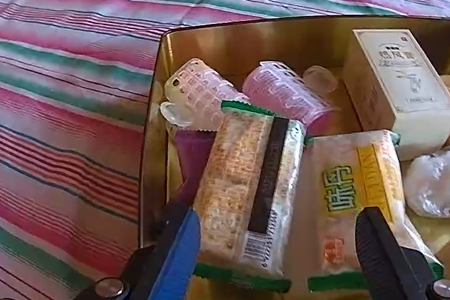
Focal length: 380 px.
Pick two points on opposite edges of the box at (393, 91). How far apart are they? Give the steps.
Actual span ≈ 6.7 cm
Opposite edges: (357, 115), (432, 66)
Span in pixels = √((432 - 357)² + (115 - 66)²) = 90 px
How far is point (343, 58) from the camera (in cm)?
32.8
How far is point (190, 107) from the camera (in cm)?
26.1
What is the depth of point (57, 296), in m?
0.178
